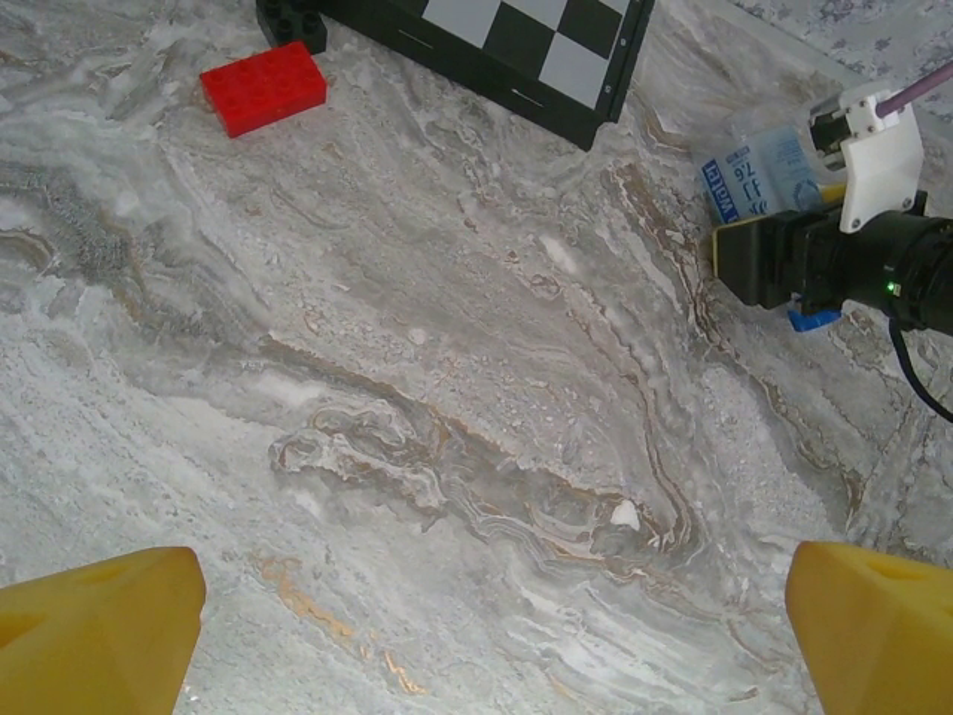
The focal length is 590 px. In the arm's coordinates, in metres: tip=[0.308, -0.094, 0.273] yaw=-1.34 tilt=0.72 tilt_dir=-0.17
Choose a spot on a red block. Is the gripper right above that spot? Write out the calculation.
Red block: at (279, 82)
Where the gripper would land: (345, 505)
Gap right in the picture ≈ -0.053 m
Gap up in the picture ≈ 0.239 m
Picture right, in the arm's axes = (cos(yaw), sin(yaw)) = (cos(-1.34), sin(-1.34)) = (0.229, -0.973)
Picture up, in the arm's axes = (-sin(yaw), cos(yaw)) = (0.973, 0.229)
Move = gap right × picture right + gap up × picture up = -0.053 × (0.229, -0.973) + 0.239 × (0.973, 0.229) = (0.220, 0.106) m
Target = tip + move = (0.308, -0.094) + (0.220, 0.106) = (0.528, 0.012) m
Distance to move = √(0.220² + 0.106²) = 0.244 m
Lined up (within 0.02 m)? 0.244 ≥ 0.02, so no
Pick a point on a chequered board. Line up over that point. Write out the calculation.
Chequered board: at (560, 43)
Where the gripper would land: (345, 505)
Gap right in the picture ≈ 0.117 m
Gap up in the picture ≈ 0.291 m
Picture right, in the arm's axes = (cos(yaw), sin(yaw)) = (cos(-1.34), sin(-1.34)) = (0.229, -0.973)
Picture up, in the arm's axes = (-sin(yaw), cos(yaw)) = (0.973, 0.229)
Move = gap right × picture right + gap up × picture up = 0.117 × (0.229, -0.973) + 0.291 × (0.973, 0.229) = (0.310, -0.047) m
Target = tip + move = (0.308, -0.094) + (0.310, -0.047) = (0.618, -0.141) m
Distance to move = √(0.310² + (-0.047)²) = 0.314 m
Lined up already (within 0.02 m)? 0.314 ≥ 0.02, so no
